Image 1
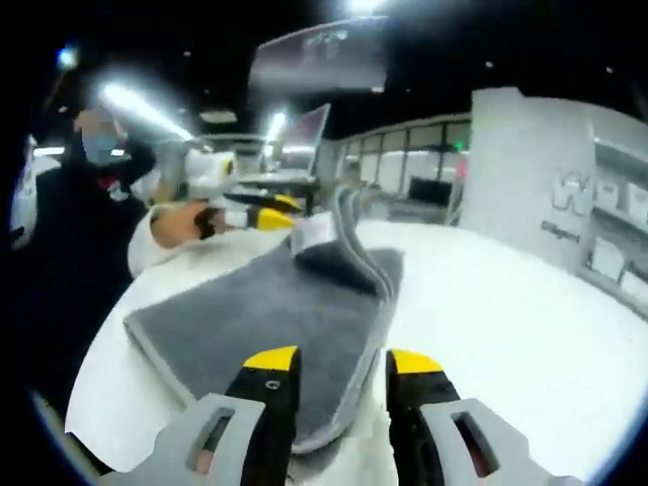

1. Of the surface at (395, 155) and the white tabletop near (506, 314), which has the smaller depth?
the white tabletop near (506, 314)
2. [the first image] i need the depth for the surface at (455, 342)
approximately 0.18 m
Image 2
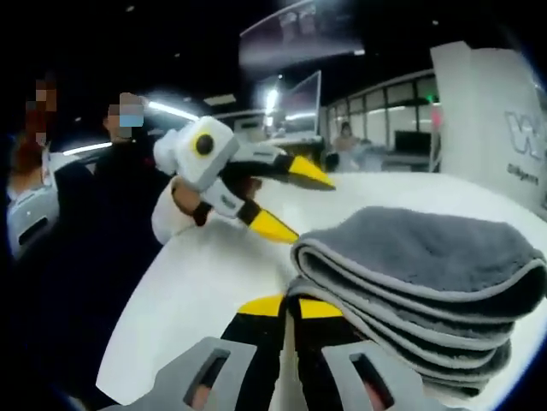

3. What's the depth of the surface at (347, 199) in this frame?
approximately 0.39 m
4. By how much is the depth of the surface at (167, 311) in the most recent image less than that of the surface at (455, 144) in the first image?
2.83 m
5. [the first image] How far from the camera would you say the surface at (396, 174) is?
approximately 4.26 m
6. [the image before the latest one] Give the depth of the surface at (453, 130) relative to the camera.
approximately 2.91 m
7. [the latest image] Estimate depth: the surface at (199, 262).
approximately 0.20 m
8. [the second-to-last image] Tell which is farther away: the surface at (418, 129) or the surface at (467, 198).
the surface at (418, 129)
